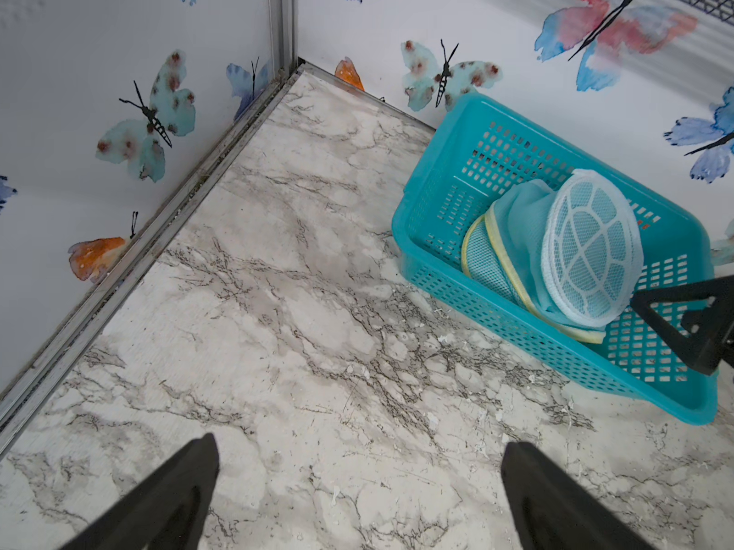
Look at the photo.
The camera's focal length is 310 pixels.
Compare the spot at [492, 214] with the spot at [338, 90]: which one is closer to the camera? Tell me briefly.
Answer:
The spot at [492, 214] is the nearer one.
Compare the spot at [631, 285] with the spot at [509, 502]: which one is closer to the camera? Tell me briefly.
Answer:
The spot at [509, 502] is the nearer one.
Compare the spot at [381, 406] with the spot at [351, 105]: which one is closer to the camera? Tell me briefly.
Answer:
The spot at [381, 406] is the nearer one.
